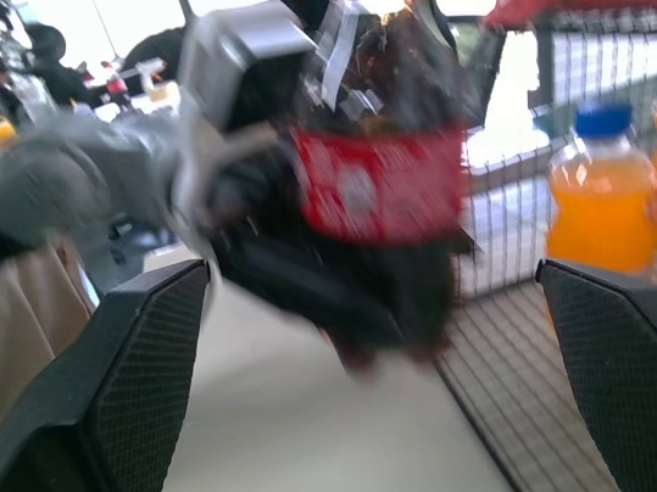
> Depth reading at the held bottle at (376,185)?
0.140 m
> Which is farther from the spot the photo was taken from, the spot at pixel (385,173) or the spot at pixel (245,175)?
the spot at pixel (245,175)
> Depth estimate for the spot at pixel (552,191), please.
0.299 m
> If I'm looking through this camera, how far away is the spot at pixel (610,459)?
0.077 m
> Roughly how far is the spot at pixel (128,357) from the spot at pixel (552,191) in the actual scene?
0.292 m
